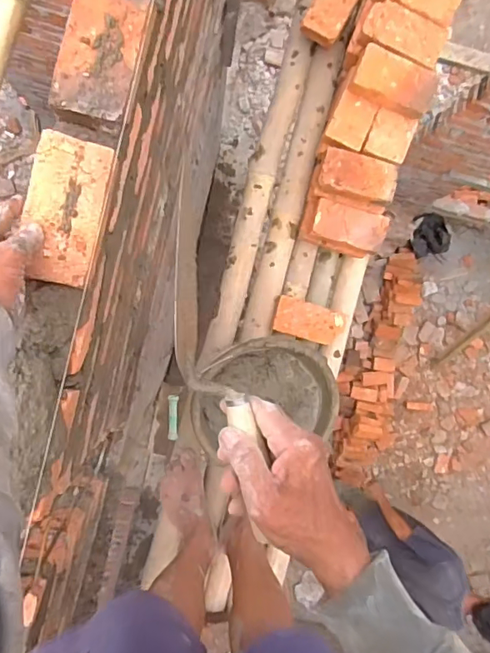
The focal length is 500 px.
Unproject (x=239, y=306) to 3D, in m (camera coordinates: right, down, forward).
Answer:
(-0.013, -0.048, 1.166)

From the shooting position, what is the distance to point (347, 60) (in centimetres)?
106.9

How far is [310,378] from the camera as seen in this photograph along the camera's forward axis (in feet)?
3.395

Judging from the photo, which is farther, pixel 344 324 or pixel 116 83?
pixel 344 324

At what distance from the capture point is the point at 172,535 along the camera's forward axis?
1187 millimetres

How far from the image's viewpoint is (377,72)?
994mm

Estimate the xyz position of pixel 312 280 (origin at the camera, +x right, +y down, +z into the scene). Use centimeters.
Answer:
(16.3, -11.3, 121.3)

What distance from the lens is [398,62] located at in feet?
3.219

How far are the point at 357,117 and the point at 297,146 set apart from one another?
0.548 feet

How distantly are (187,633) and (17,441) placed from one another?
14.23 inches

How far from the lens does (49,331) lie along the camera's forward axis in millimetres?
561

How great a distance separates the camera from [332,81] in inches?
45.97

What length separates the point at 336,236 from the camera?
1.078m

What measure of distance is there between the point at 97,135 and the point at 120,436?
2.881ft

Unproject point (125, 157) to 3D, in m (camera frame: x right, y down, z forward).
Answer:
(-0.146, -0.207, 0.607)

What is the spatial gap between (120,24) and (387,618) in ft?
1.969

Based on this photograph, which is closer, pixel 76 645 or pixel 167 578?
pixel 76 645

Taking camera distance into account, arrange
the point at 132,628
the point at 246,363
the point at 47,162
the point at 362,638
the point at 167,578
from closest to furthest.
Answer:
the point at 362,638 < the point at 47,162 < the point at 132,628 < the point at 167,578 < the point at 246,363

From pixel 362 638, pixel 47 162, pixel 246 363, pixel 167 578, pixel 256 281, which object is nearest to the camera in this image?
pixel 362 638

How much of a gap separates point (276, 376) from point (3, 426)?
714 mm

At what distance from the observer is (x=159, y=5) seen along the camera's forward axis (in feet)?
1.888

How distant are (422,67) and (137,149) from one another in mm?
668

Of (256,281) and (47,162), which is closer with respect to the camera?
(47,162)
